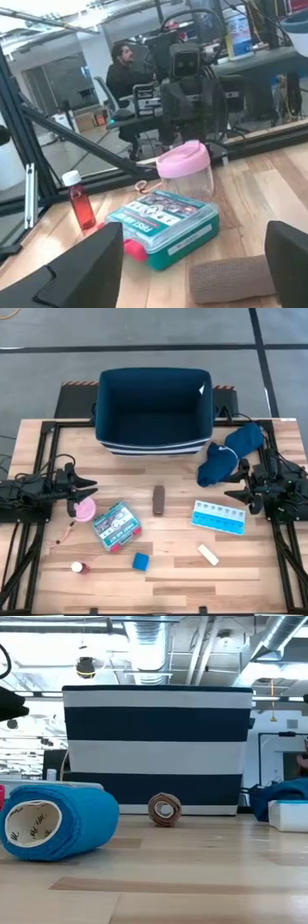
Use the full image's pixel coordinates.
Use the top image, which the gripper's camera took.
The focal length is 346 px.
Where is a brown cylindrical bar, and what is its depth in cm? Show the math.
Position in the image: (233, 277)
Endpoints: (227, 258), (234, 301)
Apparent size = sqrt((234 - 227)^2 + (301 - 258)^2) = 44 px
True size ≈ 4.3 cm
Depth = focal length * true size / apparent size = 346 * 4.3 / 44 = 33.8 cm
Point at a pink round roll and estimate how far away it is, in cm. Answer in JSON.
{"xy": [185, 165], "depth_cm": 56.1}
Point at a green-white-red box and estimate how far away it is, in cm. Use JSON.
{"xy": [162, 228], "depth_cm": 44.5}
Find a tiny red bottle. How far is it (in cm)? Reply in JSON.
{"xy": [79, 204], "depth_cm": 63.0}
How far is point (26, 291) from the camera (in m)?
0.06
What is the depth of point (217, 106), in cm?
58.3
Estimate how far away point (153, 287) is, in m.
0.42
